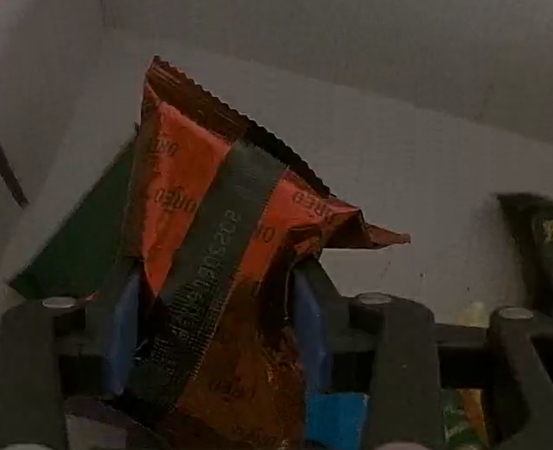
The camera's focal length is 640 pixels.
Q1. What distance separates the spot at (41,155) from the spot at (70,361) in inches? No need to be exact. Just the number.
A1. 7

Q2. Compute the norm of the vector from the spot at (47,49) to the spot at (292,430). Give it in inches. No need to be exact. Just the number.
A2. 6

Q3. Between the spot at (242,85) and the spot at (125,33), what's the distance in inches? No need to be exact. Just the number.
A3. 2

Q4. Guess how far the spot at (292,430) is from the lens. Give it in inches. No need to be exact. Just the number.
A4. 6

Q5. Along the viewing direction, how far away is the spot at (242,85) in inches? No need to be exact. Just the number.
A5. 11

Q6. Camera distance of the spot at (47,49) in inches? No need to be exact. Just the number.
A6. 9

